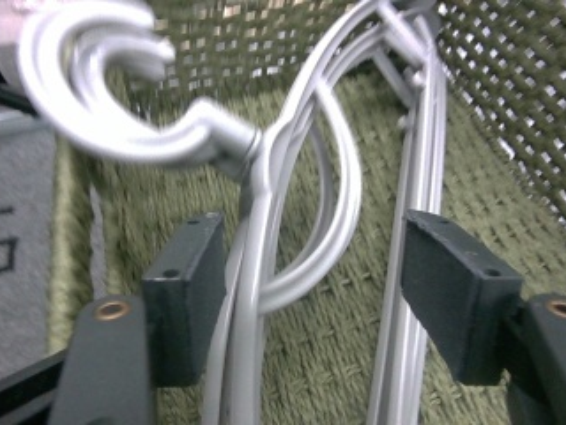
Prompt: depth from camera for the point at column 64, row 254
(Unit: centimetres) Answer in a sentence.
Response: The point at column 64, row 254 sits 11.2 cm from the camera.

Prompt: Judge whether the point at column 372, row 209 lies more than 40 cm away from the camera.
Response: No.

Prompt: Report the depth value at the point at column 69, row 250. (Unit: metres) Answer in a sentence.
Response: The point at column 69, row 250 is at a depth of 0.113 m.

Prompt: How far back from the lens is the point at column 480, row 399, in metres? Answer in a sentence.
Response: The distance between the lens and the point at column 480, row 399 is 0.188 m.

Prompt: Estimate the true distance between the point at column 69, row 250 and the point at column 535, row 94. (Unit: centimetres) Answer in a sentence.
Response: As the crow flies, the point at column 69, row 250 to the point at column 535, row 94 is 25.9 cm.

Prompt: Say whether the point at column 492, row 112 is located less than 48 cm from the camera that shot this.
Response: Yes.

